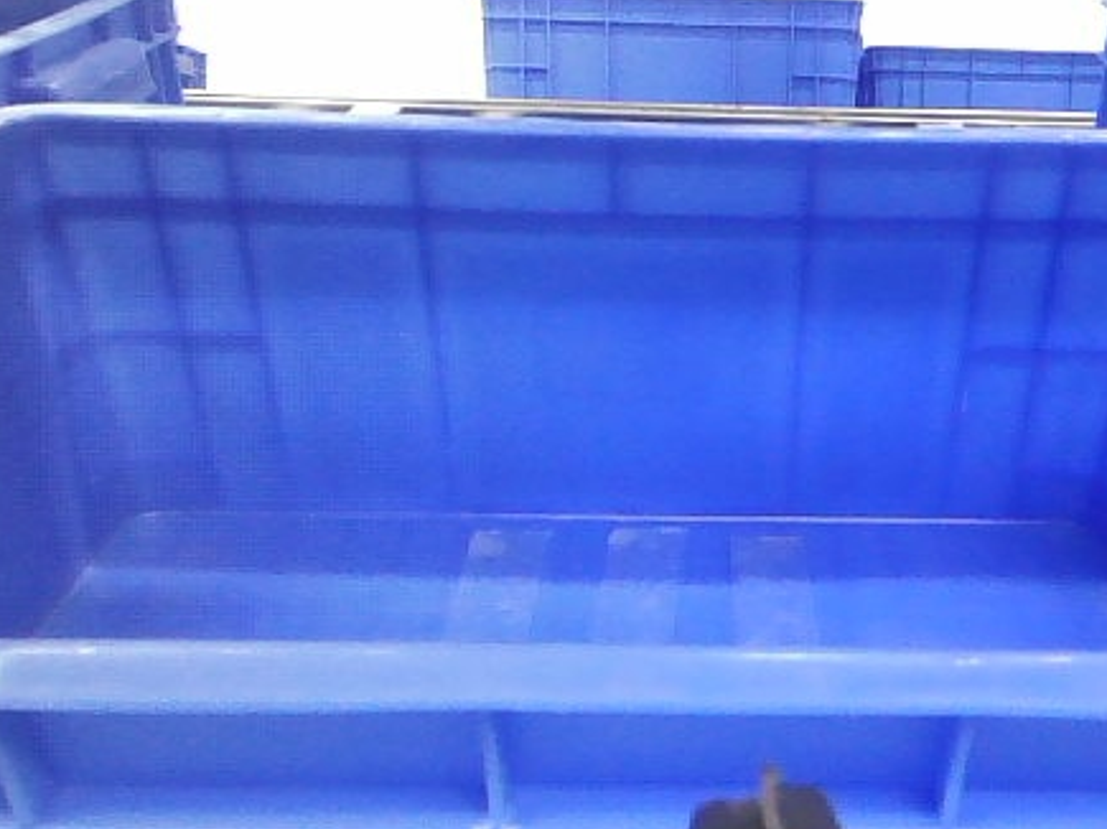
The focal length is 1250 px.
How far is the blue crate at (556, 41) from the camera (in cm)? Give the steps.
True size ≈ 42.7 cm
Edge pixels: (485, 42), (859, 54)
Apparent size = sqrt((859 - 485)^2 + (54 - 42)^2) = 374 px
Distance = focal length * true size / apparent size = 1250 * 42.7 / 374 = 142.7 cm
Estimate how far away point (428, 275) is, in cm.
46.1
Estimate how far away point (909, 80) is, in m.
1.425
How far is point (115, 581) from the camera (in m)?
0.471
